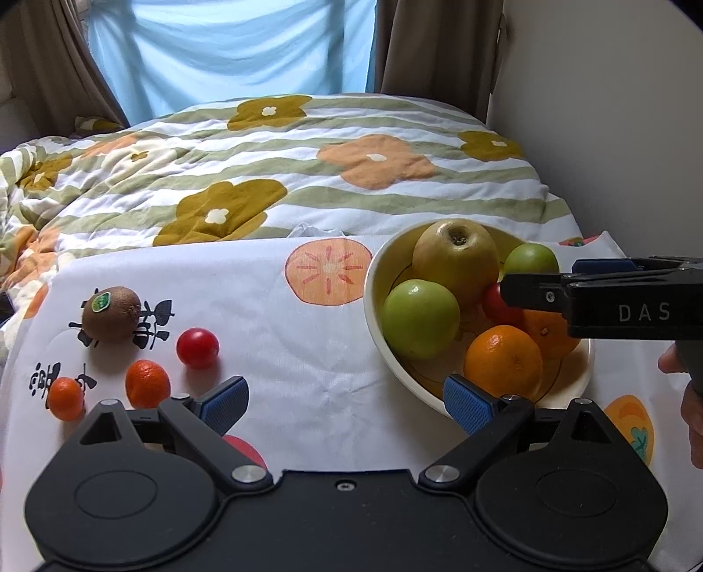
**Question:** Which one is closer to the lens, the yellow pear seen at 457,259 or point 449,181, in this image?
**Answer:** Going with the yellow pear seen at 457,259.

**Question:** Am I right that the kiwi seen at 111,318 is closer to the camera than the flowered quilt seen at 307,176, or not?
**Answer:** yep

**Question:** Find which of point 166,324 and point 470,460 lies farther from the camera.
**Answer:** I'd go with point 166,324.

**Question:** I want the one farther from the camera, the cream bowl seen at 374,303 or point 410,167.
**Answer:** That would be point 410,167.

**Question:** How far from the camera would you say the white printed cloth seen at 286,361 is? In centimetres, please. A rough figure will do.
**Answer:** Maybe 24 cm.

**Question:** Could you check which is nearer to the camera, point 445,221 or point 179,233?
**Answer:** Going with point 445,221.

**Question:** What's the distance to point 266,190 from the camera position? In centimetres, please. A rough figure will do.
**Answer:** Point 266,190 sits about 67 cm away.

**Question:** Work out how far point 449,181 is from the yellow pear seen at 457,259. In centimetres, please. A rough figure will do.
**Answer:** Around 60 cm.

